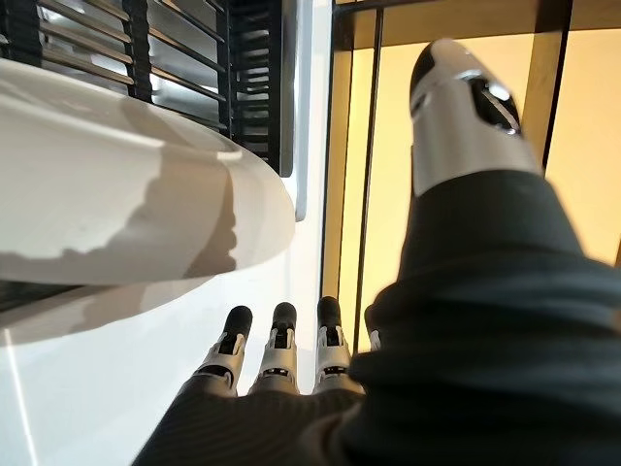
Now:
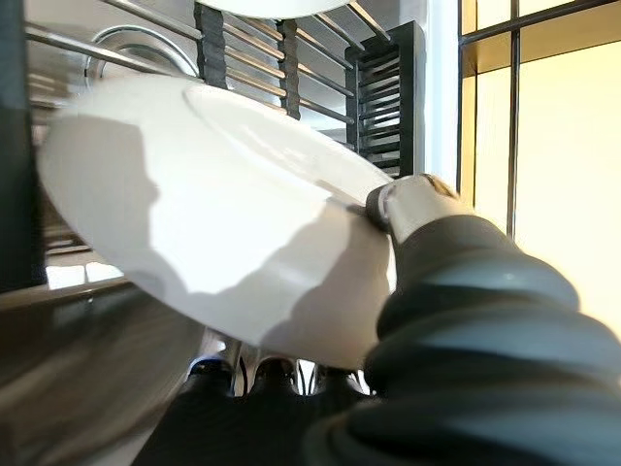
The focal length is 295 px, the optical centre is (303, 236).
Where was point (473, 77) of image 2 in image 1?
[349, 51]
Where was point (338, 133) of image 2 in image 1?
[207, 81]
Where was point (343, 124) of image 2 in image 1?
[214, 73]
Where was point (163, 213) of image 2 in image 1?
out of view
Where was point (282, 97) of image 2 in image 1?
[127, 24]
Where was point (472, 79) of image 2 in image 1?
[348, 53]
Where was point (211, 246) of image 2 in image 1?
out of view
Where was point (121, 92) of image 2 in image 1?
out of view
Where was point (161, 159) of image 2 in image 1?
out of view
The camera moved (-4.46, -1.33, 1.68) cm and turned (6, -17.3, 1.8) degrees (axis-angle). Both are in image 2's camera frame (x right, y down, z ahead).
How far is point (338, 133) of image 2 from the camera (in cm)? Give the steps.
In image 1: (207, 81)
Lens distortion: small
With the camera's turn undone = (207, 81) rotated by (-6, 17.3, -1.8) degrees = (298, 127)
Shift in x = 298 − 338 = -40 px
Pixels from centre = 298 − 303 = -5 px
Depth = (focal length × move right − pixels from centre × move ahead) / shift = (295 × (-4.46) − (-5) × 1.68) / (-40) = (-1315.7 − (-8.4)) / (-40) = -1307.3 / (-40) = 32.7 cm
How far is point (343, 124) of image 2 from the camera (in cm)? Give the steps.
In image 1: (214, 73)
Lens distortion: small
With the camera's turn undone = (214, 73) rotated by (-6, 17.3, -1.8) degrees = (304, 119)
Shift in x = 304 − 343 = -39 px
Pixels from centre = 304 − 303 = 1 px
Depth = (focal length × move right − pixels from centre × move ahead) / shift = (295 × (-4.46) − 1 × 1.68) / (-39) = (-1315.7 − 1.68) / (-39) = -1317.38 / (-39) = 33.8 cm
